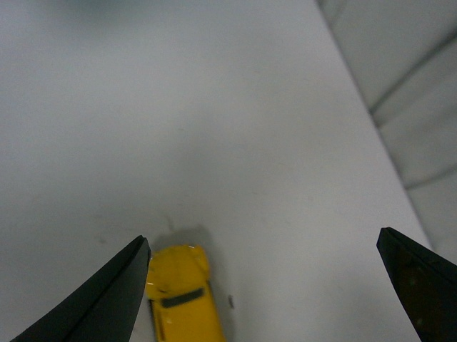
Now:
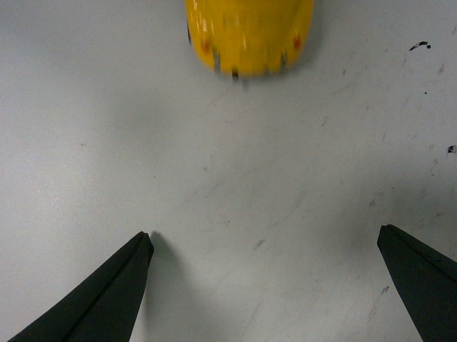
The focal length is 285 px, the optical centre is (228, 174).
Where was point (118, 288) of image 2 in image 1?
on the gripper
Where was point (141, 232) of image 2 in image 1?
on the gripper
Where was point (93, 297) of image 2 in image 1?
on the gripper
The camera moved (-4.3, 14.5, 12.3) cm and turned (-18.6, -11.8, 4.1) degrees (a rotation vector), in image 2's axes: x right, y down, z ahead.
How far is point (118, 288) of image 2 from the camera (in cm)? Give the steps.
In image 1: it moves with the camera, so can't triangulate
Estimated depth ≈ 8.0 cm
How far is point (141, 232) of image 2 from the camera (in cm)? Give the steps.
In image 1: it moves with the camera, so can't triangulate
Estimated depth ≈ 9.7 cm
